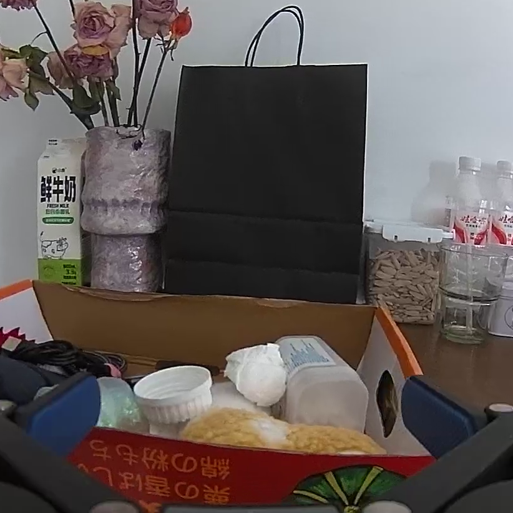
Q: Would shoving the box at (149, 328) leftward bring it closer to the middle of the picture?
A: no
Q: Suppose an object were set at the exact midpoint of the white cap at (176, 393) and the white tissue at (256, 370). Would it show up left of the white cap at (176, 393) in the image?
A: no
Q: If the white labelled bottle at (468, 221) were turned to face the white tissue, would it be facing to the left or right in the photo?
A: left
Q: With fake shallow focus locked on the nearest part of the scene, which of the white tissue or the white labelled bottle at (468, 221) would look softer?
A: the white labelled bottle
Q: If the picture were rotated 90 degrees clockwise, would the white cap at (176, 393) appear below or above the white labelled bottle at (468, 221)?
A: above
